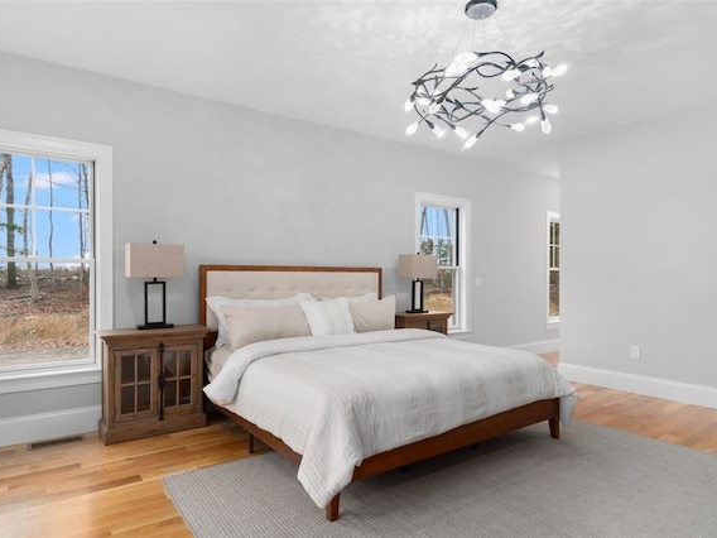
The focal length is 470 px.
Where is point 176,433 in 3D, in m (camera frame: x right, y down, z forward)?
(-1.38, 1.24, 3.50)

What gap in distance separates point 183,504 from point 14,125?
9.44 feet

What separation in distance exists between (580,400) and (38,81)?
17.4ft

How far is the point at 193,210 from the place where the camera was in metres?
4.07

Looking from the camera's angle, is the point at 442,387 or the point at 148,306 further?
the point at 148,306

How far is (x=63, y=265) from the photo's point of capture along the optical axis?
3608mm

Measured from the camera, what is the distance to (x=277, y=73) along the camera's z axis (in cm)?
361

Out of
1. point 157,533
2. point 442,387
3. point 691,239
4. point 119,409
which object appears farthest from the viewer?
point 691,239

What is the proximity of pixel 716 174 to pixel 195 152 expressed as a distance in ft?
15.5

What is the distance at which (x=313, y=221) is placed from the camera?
4797 millimetres

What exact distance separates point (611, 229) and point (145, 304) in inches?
185

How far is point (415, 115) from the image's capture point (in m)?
4.54

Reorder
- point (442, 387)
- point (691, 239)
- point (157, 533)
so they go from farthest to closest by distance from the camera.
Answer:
point (691, 239) > point (442, 387) > point (157, 533)

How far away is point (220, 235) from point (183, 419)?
1.61 m

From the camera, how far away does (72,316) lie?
3638 mm

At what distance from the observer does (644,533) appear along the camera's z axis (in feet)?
7.14

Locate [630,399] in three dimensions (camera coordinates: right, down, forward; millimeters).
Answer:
(2647, 1272, 4553)

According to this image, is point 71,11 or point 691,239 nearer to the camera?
point 71,11

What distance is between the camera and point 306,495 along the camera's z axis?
254cm

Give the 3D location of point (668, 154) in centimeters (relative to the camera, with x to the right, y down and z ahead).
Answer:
(306, -113, 462)

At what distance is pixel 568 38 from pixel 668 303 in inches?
116

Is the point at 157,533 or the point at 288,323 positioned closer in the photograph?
the point at 157,533

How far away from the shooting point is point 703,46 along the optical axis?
3180mm
